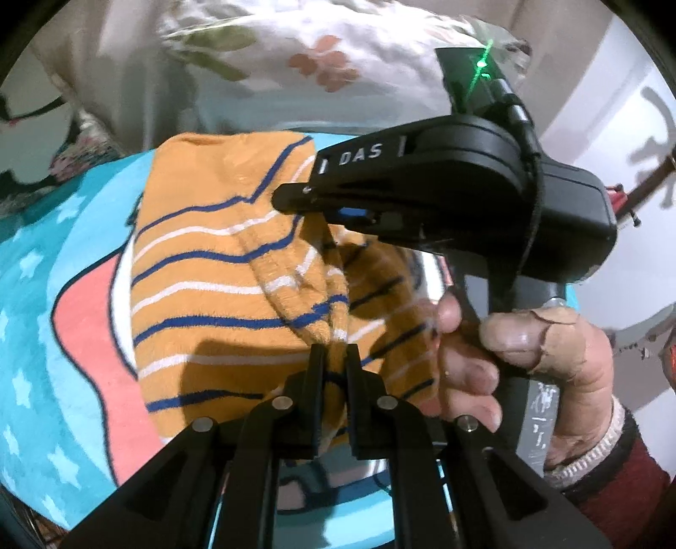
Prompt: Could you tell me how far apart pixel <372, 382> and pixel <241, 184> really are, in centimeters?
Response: ~15.7 centimeters

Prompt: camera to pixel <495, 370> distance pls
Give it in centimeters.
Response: ~8.1 centimeters

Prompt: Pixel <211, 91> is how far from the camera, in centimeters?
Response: ~21.8 centimeters

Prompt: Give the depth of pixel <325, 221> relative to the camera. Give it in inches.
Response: ~6.3 inches

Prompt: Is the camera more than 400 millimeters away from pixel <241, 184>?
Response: No

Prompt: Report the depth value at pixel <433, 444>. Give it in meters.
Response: ~0.062 meters

